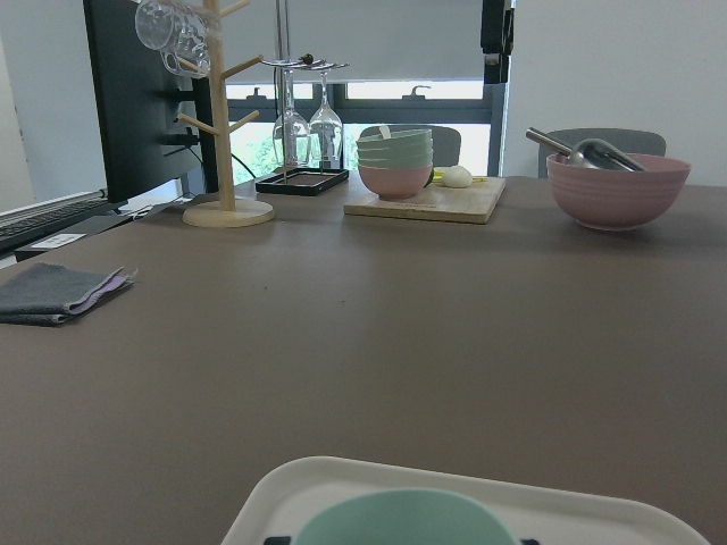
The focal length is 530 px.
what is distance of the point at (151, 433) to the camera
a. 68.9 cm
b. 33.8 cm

b.

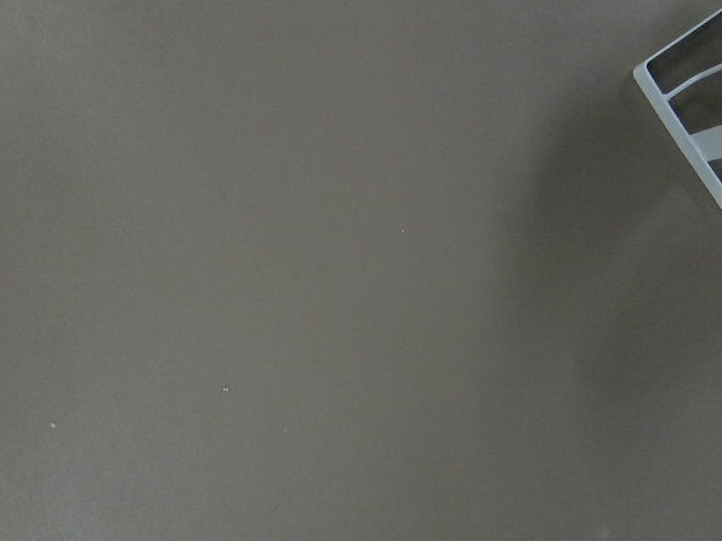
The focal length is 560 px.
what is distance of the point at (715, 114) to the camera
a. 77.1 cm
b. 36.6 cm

b.

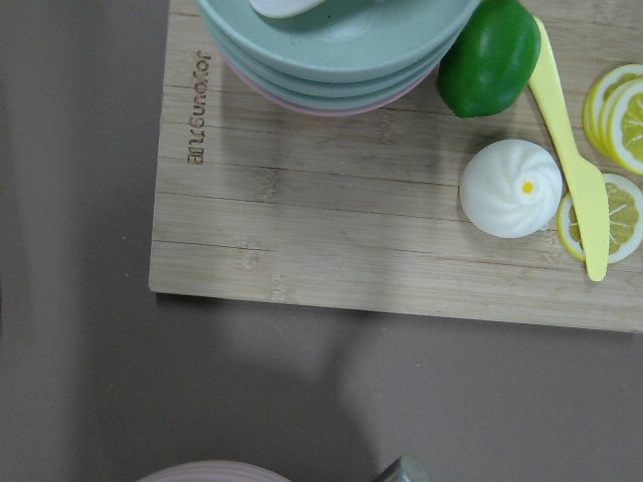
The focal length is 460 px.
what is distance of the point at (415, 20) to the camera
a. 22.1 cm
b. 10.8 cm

a.

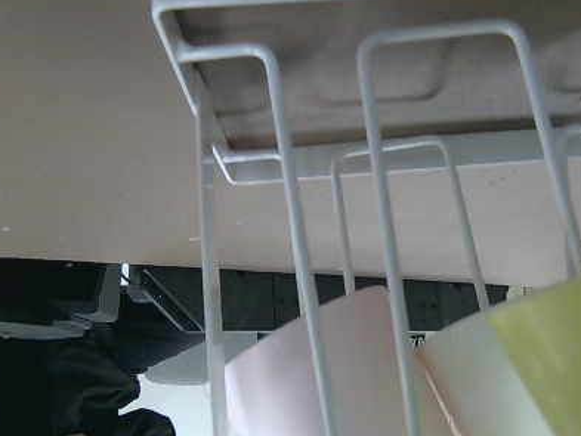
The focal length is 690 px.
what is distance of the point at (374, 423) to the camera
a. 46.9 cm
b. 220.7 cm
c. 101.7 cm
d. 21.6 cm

d.

